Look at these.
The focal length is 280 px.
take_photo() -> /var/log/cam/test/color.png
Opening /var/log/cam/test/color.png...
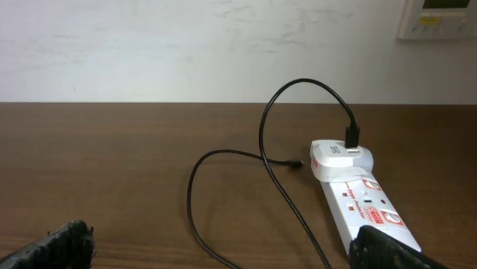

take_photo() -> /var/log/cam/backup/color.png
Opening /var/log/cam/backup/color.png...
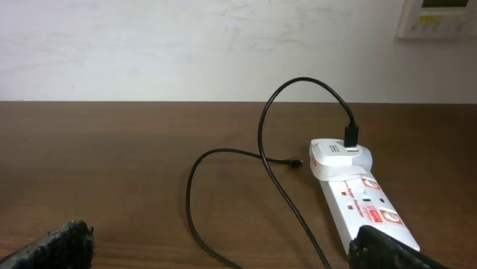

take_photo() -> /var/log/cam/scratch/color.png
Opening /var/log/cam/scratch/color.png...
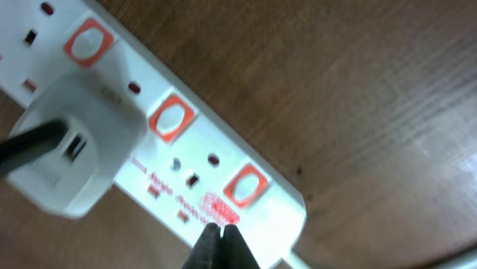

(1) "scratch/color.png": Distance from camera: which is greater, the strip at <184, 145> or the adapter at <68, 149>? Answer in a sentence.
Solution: Between the strip at <184, 145> and the adapter at <68, 149>, the greater distance from the camera belongs to the strip.
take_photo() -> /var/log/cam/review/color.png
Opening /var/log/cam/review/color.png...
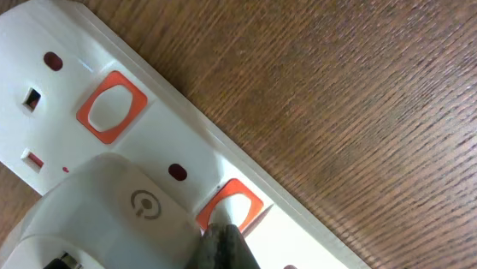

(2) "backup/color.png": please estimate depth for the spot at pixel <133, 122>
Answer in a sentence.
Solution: The spot at pixel <133, 122> is at a depth of 533 millimeters.
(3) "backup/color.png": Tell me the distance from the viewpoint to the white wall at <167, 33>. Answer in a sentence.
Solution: Measured from the camera, the white wall at <167, 33> is 549 millimeters away.
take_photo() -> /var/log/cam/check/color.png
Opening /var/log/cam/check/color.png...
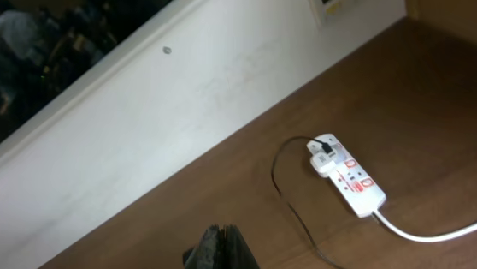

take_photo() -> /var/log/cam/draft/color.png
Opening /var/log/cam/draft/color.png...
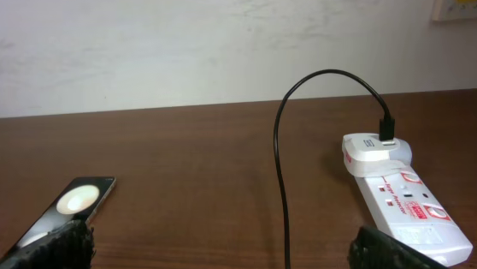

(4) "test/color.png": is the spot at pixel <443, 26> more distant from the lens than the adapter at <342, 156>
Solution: yep
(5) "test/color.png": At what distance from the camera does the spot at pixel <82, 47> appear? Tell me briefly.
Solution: The depth of the spot at pixel <82, 47> is 558 millimeters.
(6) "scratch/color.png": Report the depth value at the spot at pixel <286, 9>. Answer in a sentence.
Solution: The spot at pixel <286, 9> is at a depth of 146 millimeters.
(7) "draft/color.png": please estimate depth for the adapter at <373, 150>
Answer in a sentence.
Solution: The distance from the camera to the adapter at <373, 150> is 325 millimeters.
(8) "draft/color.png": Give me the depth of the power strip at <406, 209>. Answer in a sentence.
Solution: The power strip at <406, 209> is at a depth of 286 millimeters.
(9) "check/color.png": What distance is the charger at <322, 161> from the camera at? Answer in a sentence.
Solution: In camera coordinates, the charger at <322, 161> has a depth of 596 millimeters.
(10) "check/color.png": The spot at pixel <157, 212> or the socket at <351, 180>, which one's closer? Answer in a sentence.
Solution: Between the socket at <351, 180> and the spot at pixel <157, 212>, the one that comes first in depth is the socket at <351, 180>.
